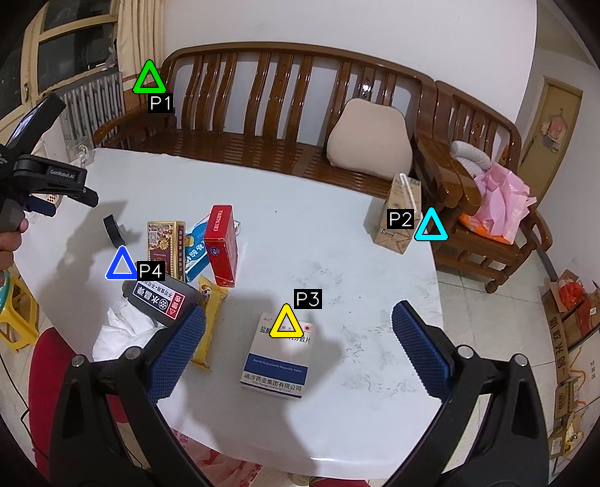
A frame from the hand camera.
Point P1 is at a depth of ninety-three centimetres.
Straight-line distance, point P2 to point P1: one hundred seventy-five centimetres.
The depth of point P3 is twenty-three centimetres.
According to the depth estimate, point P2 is seventy-eight centimetres from the camera.
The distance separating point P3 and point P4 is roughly twenty-six centimetres.
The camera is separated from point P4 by twenty-seven centimetres.
